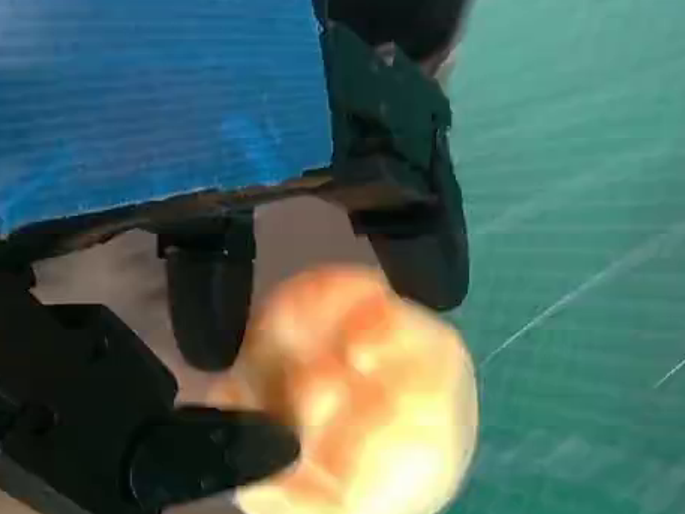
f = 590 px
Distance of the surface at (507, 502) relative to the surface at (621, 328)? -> 7.0 cm
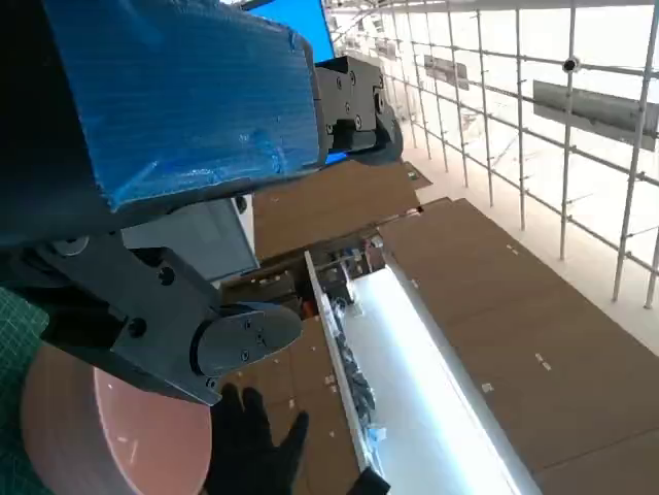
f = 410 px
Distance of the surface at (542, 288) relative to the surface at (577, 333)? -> 39.0 cm
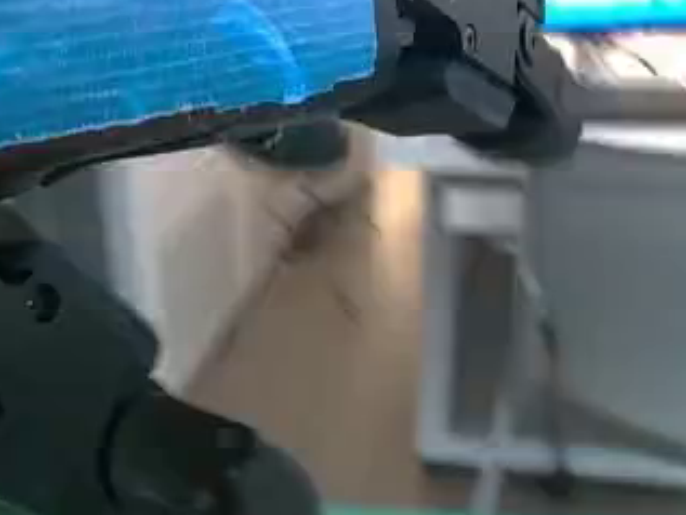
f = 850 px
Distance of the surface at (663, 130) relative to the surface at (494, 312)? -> 51.9 cm
